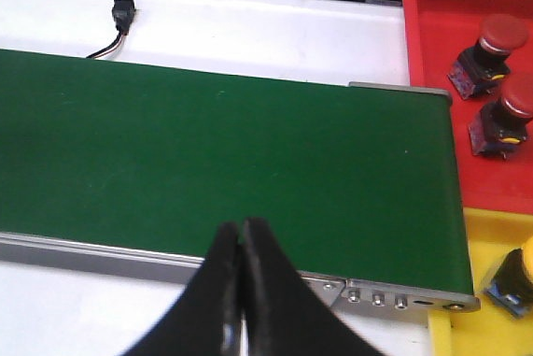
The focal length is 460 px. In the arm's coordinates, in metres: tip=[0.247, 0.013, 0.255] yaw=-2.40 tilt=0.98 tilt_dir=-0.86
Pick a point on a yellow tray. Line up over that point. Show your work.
Yellow tray: at (486, 337)
Where the gripper would land: below the picture
Gap right in the picture ≈ 0.175 m
Gap up in the picture ≈ 0.028 m
Picture right, in the arm's axes = (cos(yaw), sin(yaw)) = (cos(-2.40), sin(-2.40)) = (-0.737, -0.675)
Picture up, in the arm's axes = (-sin(yaw), cos(yaw)) = (0.675, -0.737)
Move = gap right × picture right + gap up × picture up = 0.175 × (-0.737, -0.675) + 0.028 × (0.675, -0.737) = (-0.110, -0.139) m
Target = tip + move = (0.247, 0.013) + (-0.110, -0.139) = (0.137, -0.126) m
Length of the move = √((-0.110)² + (-0.139)²) = 0.177 m
Lined up to begin with (within 0.02 m)? 0.177 ≥ 0.02, so no
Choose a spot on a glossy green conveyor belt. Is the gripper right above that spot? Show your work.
Glossy green conveyor belt: at (84, 150)
Where the gripper would land: below the picture
Gap right in the picture ≈ -0.108 m
Gap up in the picture ≈ 0.138 m
Picture right, in the arm's axes = (cos(yaw), sin(yaw)) = (cos(-2.40), sin(-2.40)) = (-0.737, -0.675)
Picture up, in the arm's axes = (-sin(yaw), cos(yaw)) = (0.675, -0.737)
Move = gap right × picture right + gap up × picture up = -0.108 × (-0.737, -0.675) + 0.138 × (0.675, -0.737) = (0.173, -0.029) m
Target = tip + move = (0.247, 0.013) + (0.173, -0.029) = (0.420, -0.016) m
Length of the move = √(0.173² + (-0.029)²) = 0.175 m
Lined up (within 0.02 m)? 0.175 ≥ 0.02, so no
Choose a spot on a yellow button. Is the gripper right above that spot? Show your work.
Yellow button: at (530, 247)
Where the gripper would land: below the picture
Gap right in the picture ≈ 0.180 m
Gap up in the picture ≈ 0.065 m
Picture right, in the arm's axes = (cos(yaw), sin(yaw)) = (cos(-2.40), sin(-2.40)) = (-0.737, -0.675)
Picture up, in the arm's axes = (-sin(yaw), cos(yaw)) = (0.675, -0.737)
Move = gap right × picture right + gap up × picture up = 0.180 × (-0.737, -0.675) + 0.065 × (0.675, -0.737) = (-0.089, -0.169) m
Target = tip + move = (0.247, 0.013) + (-0.089, -0.169) = (0.158, -0.156) m
Length of the move = √((-0.089)² + (-0.169)²) = 0.191 m
Lined up (within 0.02 m)? 0.191 ≥ 0.02, so no
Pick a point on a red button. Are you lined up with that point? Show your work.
Red button: at (505, 32)
Where the gripper would land: below the picture
Gap right in the picture ≈ 0.217 m
Gap up in the picture ≈ 0.238 m
Picture right, in the arm's axes = (cos(yaw), sin(yaw)) = (cos(-2.40), sin(-2.40)) = (-0.737, -0.675)
Picture up, in the arm's axes = (-sin(yaw), cos(yaw)) = (0.675, -0.737)
Move = gap right × picture right + gap up × picture up = 0.217 × (-0.737, -0.675) + 0.238 × (0.675, -0.737) = (0.001, -0.322) m
Target = tip + move = (0.247, 0.013) + (0.001, -0.322) = (0.248, -0.309) m
Length of the move = √(0.001² + (-0.322)²) = 0.322 m
Lined up (within 0.02 m)? 0.322 ≥ 0.02, so no
